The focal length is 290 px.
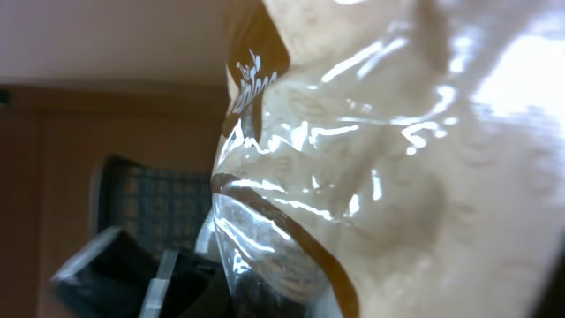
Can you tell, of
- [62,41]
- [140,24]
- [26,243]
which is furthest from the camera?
[26,243]

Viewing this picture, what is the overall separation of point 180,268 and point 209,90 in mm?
877

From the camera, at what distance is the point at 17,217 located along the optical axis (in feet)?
2.676

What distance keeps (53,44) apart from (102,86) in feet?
0.675

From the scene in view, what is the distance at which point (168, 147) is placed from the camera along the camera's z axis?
0.936 meters

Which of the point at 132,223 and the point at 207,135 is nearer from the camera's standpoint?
the point at 132,223

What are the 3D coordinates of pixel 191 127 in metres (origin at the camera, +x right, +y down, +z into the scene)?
(-0.297, -0.103, 0.960)

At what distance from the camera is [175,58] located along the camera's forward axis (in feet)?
2.584

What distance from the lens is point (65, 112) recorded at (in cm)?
88.1

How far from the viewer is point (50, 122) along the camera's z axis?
0.870m

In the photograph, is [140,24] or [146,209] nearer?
[146,209]

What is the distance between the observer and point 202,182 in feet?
1.668

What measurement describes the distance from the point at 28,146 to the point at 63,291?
0.843 meters

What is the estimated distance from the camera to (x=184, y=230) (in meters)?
0.477

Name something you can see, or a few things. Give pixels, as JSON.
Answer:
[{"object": "glossy bag", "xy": [397, 159]}]

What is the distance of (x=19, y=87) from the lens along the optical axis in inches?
33.81

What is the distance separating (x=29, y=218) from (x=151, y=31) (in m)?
0.655

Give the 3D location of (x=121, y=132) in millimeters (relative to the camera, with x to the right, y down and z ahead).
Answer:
(-508, -84, 913)
